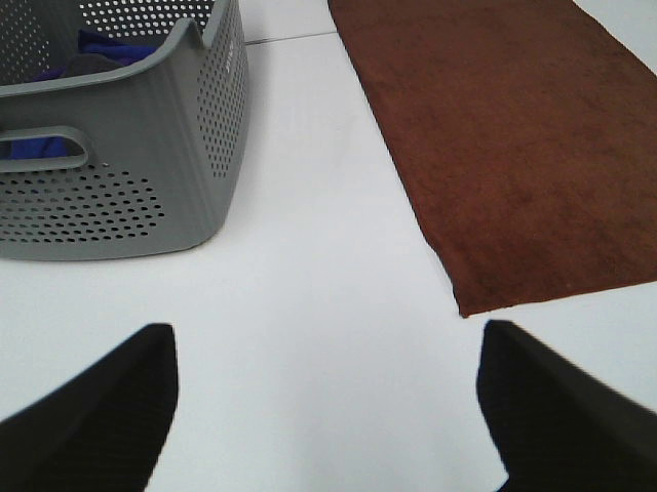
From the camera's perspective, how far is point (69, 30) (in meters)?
0.63

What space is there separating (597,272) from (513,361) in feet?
1.23

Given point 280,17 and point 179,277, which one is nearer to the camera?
point 179,277

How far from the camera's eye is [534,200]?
0.48m

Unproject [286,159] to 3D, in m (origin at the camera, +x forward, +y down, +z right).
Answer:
(0.542, -0.069, -0.043)

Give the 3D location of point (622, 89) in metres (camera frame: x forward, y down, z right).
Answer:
(0.583, -0.153, 0.337)

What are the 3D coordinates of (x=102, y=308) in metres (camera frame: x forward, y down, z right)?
(0.432, 0.072, -0.190)

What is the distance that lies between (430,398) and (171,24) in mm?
547

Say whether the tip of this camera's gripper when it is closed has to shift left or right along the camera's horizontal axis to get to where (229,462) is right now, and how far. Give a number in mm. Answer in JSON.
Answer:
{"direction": "left", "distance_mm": 65}

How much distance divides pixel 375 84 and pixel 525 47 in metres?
0.20

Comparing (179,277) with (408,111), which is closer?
(179,277)

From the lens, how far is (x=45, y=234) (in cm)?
42.7

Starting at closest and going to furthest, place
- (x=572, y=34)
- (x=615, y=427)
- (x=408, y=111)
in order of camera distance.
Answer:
(x=615, y=427) → (x=408, y=111) → (x=572, y=34)

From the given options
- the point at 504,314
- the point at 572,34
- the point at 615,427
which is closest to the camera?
the point at 615,427

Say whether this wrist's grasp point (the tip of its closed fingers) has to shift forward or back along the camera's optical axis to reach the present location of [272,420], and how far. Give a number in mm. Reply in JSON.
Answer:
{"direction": "forward", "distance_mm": 240}

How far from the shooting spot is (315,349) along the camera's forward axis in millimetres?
395

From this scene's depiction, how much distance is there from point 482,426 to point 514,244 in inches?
6.58

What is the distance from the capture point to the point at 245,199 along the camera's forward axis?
506 millimetres

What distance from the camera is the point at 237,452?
348mm

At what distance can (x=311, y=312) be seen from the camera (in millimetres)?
416

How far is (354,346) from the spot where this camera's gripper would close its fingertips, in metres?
0.28

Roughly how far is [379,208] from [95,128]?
0.839ft

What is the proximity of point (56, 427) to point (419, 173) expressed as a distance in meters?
0.47

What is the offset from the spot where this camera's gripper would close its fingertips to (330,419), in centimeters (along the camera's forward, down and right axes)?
(23.8, 10.7, 0.2)

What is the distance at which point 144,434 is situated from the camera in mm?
101

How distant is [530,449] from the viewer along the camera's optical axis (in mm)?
97

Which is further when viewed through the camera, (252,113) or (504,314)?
(252,113)
